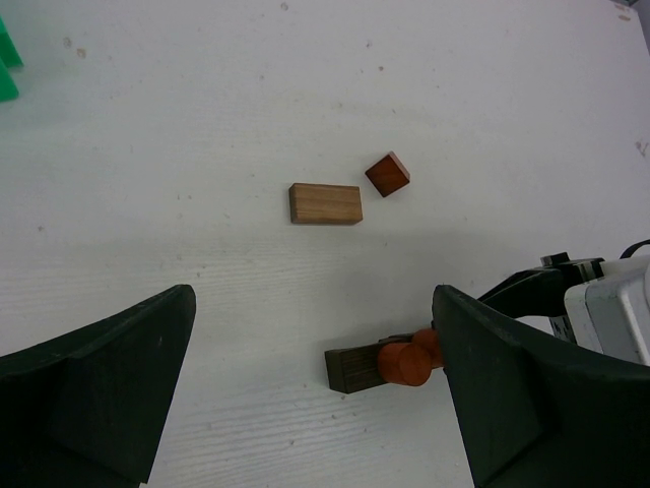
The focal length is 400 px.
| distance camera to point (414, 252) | 38 centimeters |
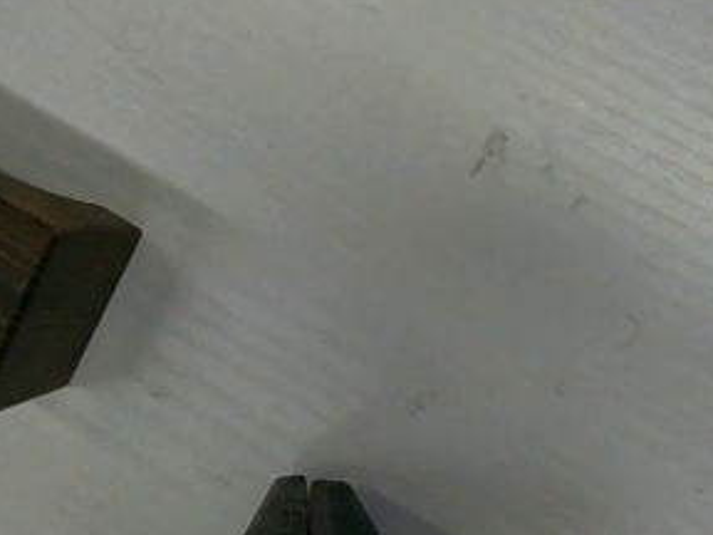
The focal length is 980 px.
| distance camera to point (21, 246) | 13 centimeters |
